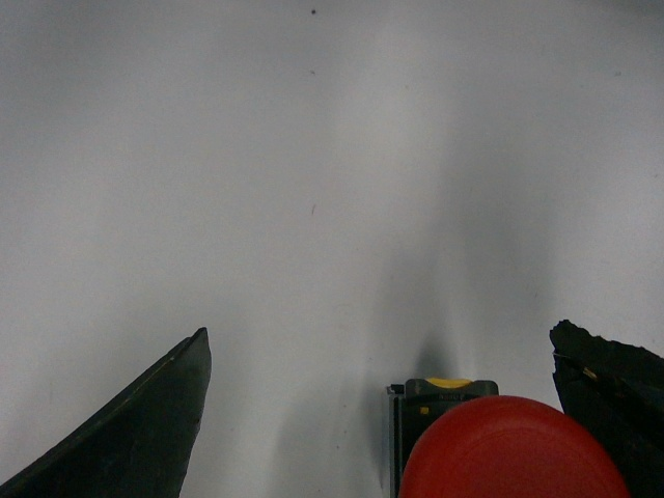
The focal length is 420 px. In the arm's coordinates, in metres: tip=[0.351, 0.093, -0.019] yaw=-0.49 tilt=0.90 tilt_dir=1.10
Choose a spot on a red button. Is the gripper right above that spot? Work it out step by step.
Red button: at (514, 451)
Where the gripper would land: (373, 367)
Error right in the image: about 0.019 m
Error up in the image: about -0.021 m
Image right, in the arm's axes = (cos(yaw), sin(yaw)) = (cos(-0.49), sin(-0.49)) = (0.882, -0.471)
Image up, in the arm's axes = (-sin(yaw), cos(yaw)) = (0.471, 0.882)
Move = error right * image right + error up * image up = 0.019 * (0.882, -0.471) + (-0.021) * (0.471, 0.882) = (0.007, -0.027) m
Target = tip + move = (0.351, 0.093) + (0.007, -0.027) = (0.358, 0.066) m
Distance to move = sqrt(0.007^2 + (-0.027)^2) = 0.028 m
Lined up (within 0.02 m)? 0.028 >= 0.02, so no
